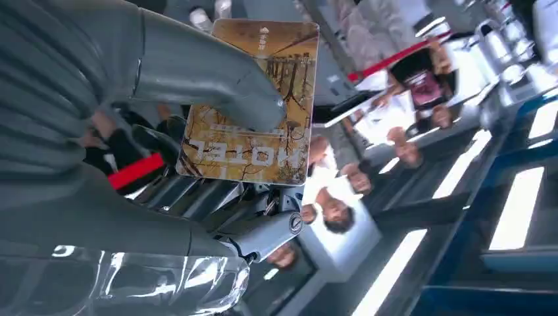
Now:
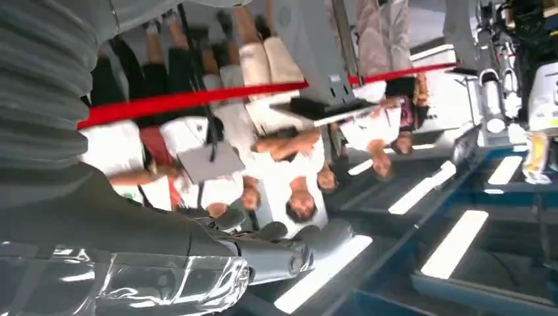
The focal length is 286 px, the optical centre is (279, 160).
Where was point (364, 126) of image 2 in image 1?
[378, 119]
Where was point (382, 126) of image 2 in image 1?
[396, 113]
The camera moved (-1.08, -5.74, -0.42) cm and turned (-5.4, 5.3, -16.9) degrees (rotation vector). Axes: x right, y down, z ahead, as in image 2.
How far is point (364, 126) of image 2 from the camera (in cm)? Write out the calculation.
In image 1: (378, 119)
Lens distortion: small
Corrected for the turn = (378, 119) rotated by (5.4, -5.3, 16.9) degrees = (362, 120)
Disparity in y = 120 − 126 = -6 px, too small to triangulate
Depth by eye ≈ 247.5 cm
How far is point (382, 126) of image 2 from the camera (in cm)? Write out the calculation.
In image 1: (396, 113)
Lens distortion: small
Corrected for the turn = (396, 113) rotated by (5.4, -5.3, 16.9) degrees = (380, 119)
Disparity in y = 119 − 126 = -7 px, too small to triangulate
Depth by eye ≈ 243.3 cm
